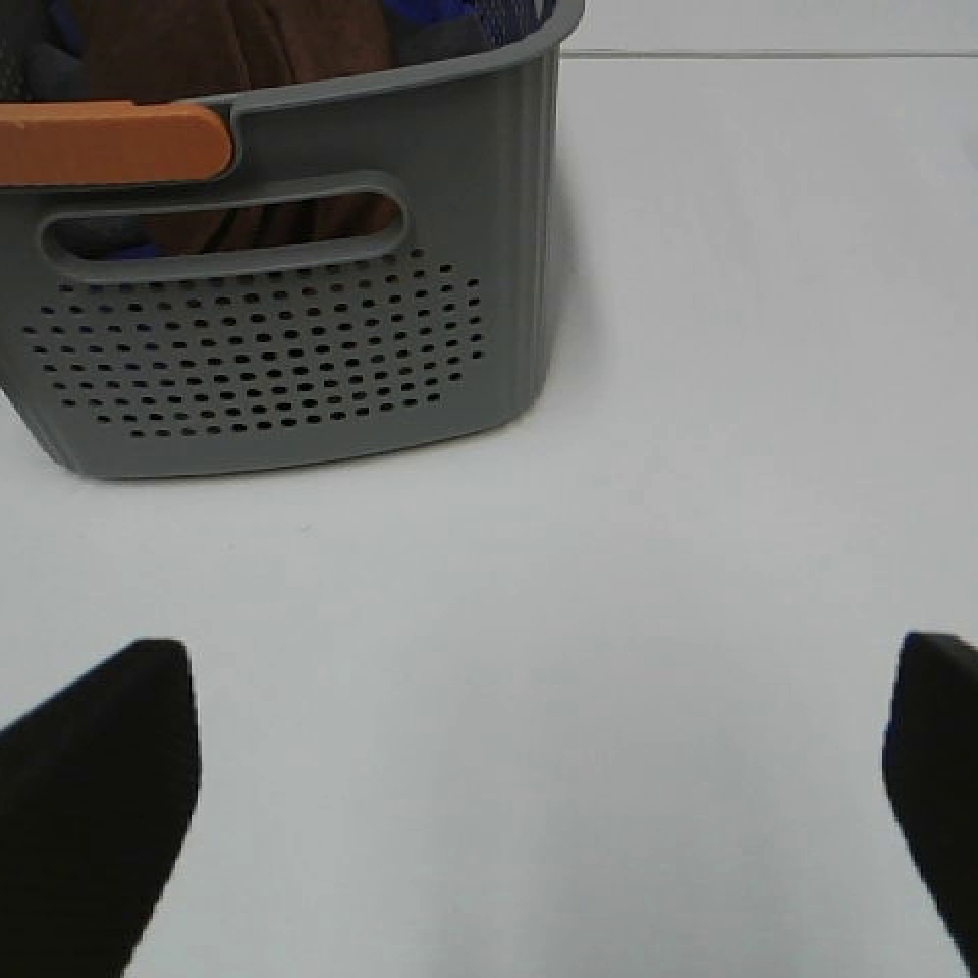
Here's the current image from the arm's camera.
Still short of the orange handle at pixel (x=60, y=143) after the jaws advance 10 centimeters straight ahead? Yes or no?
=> Yes.
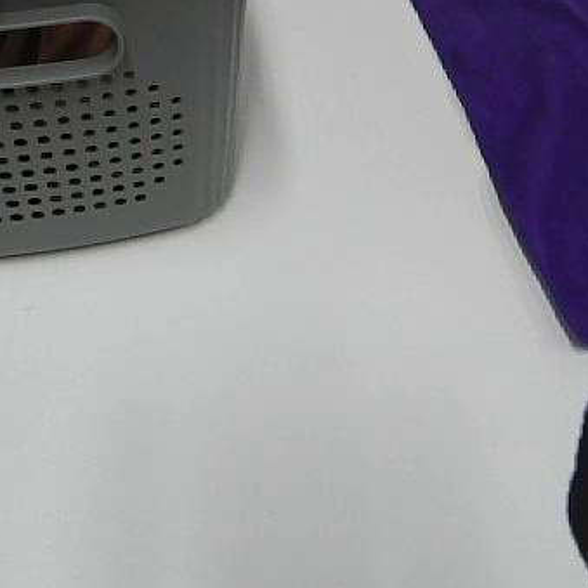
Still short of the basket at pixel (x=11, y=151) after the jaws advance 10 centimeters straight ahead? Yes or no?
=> Yes.
